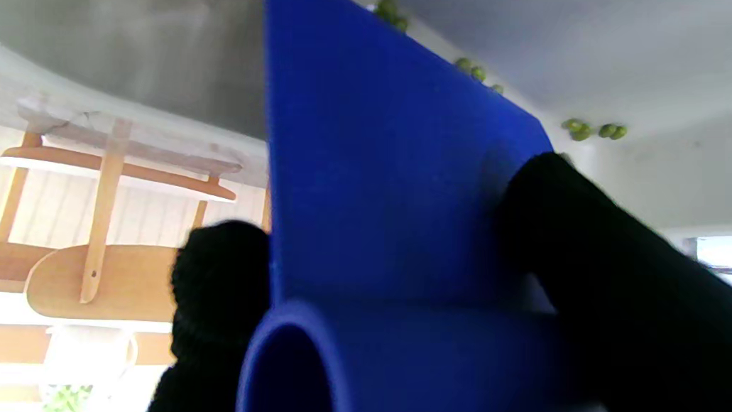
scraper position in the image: column 384, row 241
